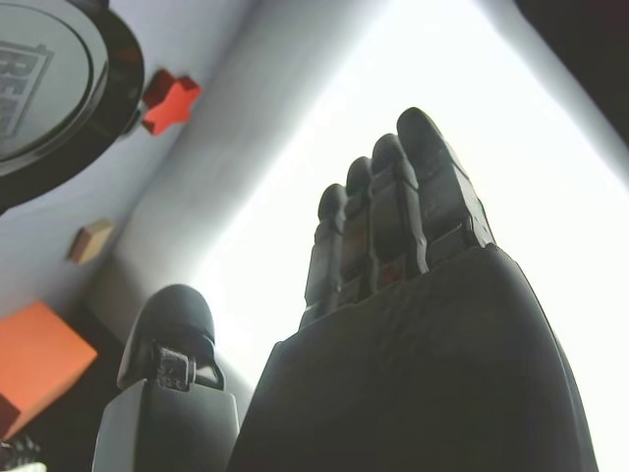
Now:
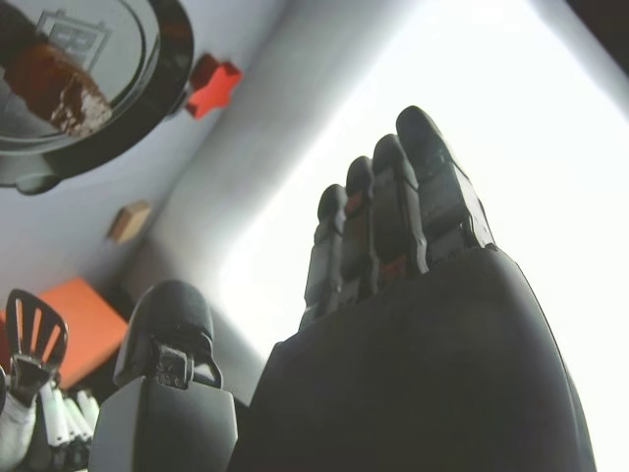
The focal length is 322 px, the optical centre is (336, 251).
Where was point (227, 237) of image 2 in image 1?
[195, 253]
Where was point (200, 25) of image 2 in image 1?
[152, 41]
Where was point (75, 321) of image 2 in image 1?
[35, 348]
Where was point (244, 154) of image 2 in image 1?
[208, 168]
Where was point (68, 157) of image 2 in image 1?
[14, 184]
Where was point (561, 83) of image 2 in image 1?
[517, 92]
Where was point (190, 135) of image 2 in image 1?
[149, 151]
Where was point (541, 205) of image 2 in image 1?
[503, 210]
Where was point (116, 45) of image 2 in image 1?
[60, 67]
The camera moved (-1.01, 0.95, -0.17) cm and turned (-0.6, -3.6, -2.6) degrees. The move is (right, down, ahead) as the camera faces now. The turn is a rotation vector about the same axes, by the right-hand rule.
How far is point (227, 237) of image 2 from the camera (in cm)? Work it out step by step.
In image 1: (195, 253)
Lens distortion: small
With the camera's turn undone = (195, 253) rotated by (0.6, 3.6, 2.6) degrees = (219, 244)
Parallax in x = 219 − 227 = -8 px, too small to triangulate
Depth ≈ 45.7 cm
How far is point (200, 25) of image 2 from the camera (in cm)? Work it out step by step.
In image 1: (152, 41)
Lens distortion: small
With the camera's turn undone = (152, 41) rotated by (0.6, 3.6, 2.6) degrees = (186, 36)
Parallax in x = 186 − 200 = -14 px
Pixels from centre = 186 − 336 = -150 px
Depth = (focal length × move right − pixels from centre × move ahead) ÷ parallax = (322 × (-1.01) − (-150) × (-0.17)) ÷ (-14) = (-325.22 − 25.5) ÷ (-14) = -350.72 ÷ (-14) = 25.1 cm
